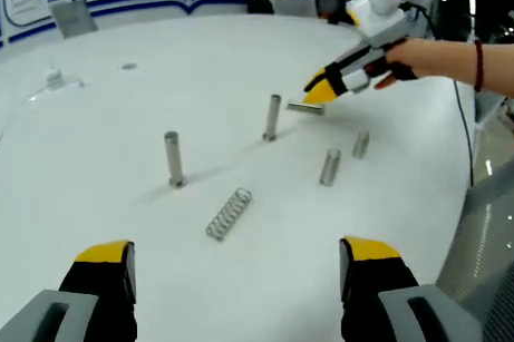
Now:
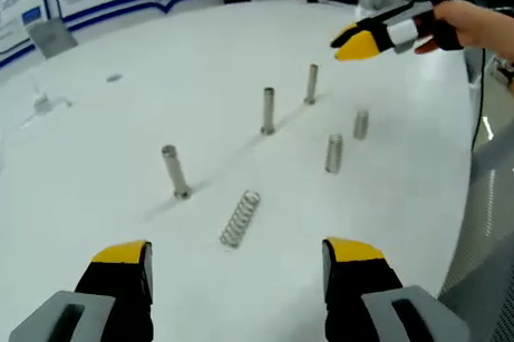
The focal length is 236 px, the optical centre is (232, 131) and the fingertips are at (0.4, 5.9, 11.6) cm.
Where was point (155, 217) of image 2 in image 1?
[148, 202]
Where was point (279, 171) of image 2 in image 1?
[274, 175]
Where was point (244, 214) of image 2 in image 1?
[234, 210]
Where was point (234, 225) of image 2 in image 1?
[222, 219]
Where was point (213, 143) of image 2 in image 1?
[214, 140]
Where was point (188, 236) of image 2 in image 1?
[177, 224]
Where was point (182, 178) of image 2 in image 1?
[179, 167]
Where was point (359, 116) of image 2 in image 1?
[360, 137]
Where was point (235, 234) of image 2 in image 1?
[222, 228]
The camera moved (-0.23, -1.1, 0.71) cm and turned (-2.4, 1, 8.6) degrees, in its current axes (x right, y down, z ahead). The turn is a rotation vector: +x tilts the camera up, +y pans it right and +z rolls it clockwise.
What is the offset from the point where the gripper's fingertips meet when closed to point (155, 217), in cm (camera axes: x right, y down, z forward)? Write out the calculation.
Match in image 1: (148, 202)
Lens distortion: too large to triangulate
Depth ≈ 19.6 cm
Right of the camera ≈ -7.0 cm
Down from the camera ≈ 7.8 cm
From the fingertips = (right, down, depth) - fingertips = (-7.0, 7.8, 19.6) - (0.4, 5.9, 11.6) = (-7.4, 1.9, 8.0) cm
Between the fingers? no
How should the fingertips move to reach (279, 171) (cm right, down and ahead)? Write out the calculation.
Match in image 1: (274, 175)
Lens distortion: too large to triangulate
Depth ≈ 23.5 cm
Right of the camera = (x - centre x) × depth / focal length = (279 - 232) × 23.5 / 236 = 4.7 cm
Down from the camera = (y - centre y) × depth / focal length = (171 - 131) × 23.5 / 236 = 4.0 cm
From the fingertips = (right, down, depth) - fingertips = (4.7, 4.0, 23.5) - (0.4, 5.9, 11.6) = (4.3, -1.9, 11.9) cm
Between the fingers? no
